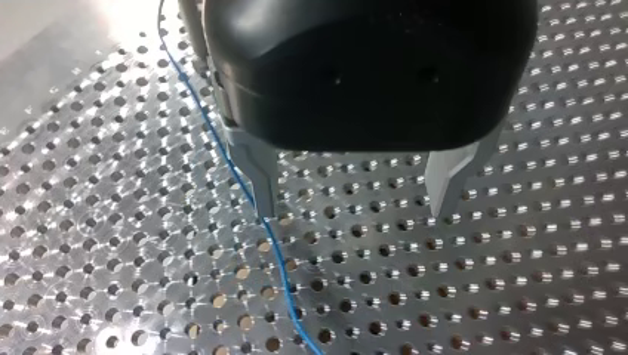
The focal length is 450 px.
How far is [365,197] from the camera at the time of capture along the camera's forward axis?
27.8 centimetres

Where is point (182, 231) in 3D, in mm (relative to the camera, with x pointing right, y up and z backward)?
(-81, -24, -268)

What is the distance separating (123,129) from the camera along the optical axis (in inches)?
11.63

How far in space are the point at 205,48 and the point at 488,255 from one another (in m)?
0.224

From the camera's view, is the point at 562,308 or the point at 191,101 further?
the point at 191,101

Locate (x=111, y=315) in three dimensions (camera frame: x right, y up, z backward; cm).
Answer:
(-11.4, -6.9, -24.9)

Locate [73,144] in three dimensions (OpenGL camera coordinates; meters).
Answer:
(-0.158, 0.030, -0.290)

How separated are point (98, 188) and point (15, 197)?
50mm

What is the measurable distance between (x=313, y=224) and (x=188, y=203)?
77mm

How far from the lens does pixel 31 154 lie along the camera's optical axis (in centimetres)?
28.7

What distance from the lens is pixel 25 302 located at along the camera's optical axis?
252 millimetres

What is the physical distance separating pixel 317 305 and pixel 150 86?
0.187 metres

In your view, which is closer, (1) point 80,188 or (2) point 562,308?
(2) point 562,308

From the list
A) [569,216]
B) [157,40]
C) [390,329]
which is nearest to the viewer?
[390,329]

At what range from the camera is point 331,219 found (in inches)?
10.72

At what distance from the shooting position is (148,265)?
0.260m

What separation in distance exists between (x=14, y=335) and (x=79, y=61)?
0.604 ft

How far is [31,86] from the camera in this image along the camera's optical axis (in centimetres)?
30.7

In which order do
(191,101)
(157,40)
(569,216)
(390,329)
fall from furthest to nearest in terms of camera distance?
(157,40) > (191,101) > (569,216) > (390,329)

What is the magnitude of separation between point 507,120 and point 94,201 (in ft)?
0.882

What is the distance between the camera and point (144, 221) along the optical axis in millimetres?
270

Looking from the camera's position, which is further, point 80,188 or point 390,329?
point 80,188

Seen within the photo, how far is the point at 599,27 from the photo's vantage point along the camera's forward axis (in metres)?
0.334
